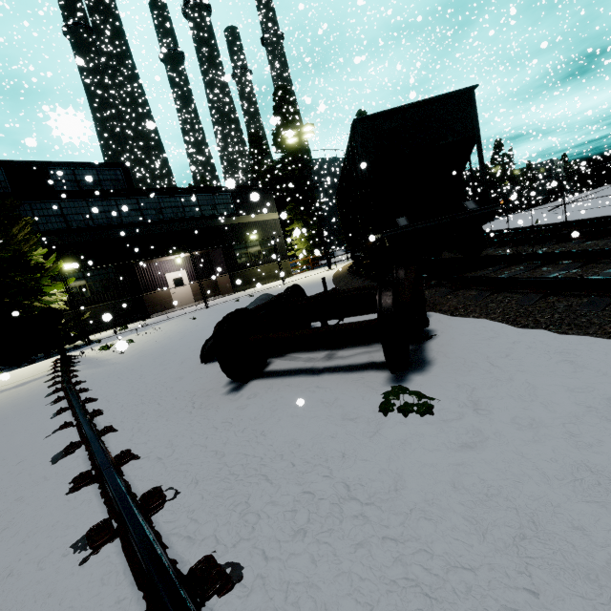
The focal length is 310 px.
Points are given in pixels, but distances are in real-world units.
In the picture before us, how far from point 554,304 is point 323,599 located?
4383mm

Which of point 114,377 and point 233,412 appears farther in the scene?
point 114,377

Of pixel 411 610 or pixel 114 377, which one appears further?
pixel 114 377

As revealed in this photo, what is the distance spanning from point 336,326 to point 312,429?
133 centimetres

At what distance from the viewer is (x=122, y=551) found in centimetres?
169

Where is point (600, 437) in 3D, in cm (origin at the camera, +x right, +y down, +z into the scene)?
(178, 80, 184)

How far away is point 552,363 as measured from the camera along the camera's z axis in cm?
279

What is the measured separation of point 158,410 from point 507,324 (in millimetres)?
4570

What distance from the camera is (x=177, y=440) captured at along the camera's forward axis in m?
2.80

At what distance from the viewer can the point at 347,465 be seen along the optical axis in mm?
2113

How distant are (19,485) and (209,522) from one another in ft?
7.08

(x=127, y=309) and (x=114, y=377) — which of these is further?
(x=127, y=309)

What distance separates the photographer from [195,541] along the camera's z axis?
1.64 metres

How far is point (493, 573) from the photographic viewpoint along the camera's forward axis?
49.5 inches

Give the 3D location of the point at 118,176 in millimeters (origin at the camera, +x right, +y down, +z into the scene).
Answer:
(-12706, -8806, 20797)

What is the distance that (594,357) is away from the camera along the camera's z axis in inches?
107

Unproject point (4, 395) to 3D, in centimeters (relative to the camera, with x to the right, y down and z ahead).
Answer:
(-636, 190, 645)

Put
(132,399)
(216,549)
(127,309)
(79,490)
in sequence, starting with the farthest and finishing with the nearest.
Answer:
(127,309) → (132,399) → (79,490) → (216,549)

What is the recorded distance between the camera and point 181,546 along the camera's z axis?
1.61 meters

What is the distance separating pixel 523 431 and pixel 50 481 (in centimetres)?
377

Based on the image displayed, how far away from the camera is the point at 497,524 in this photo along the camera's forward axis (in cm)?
147

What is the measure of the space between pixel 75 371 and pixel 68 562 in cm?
665

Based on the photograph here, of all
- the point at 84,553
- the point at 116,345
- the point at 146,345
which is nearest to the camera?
the point at 84,553
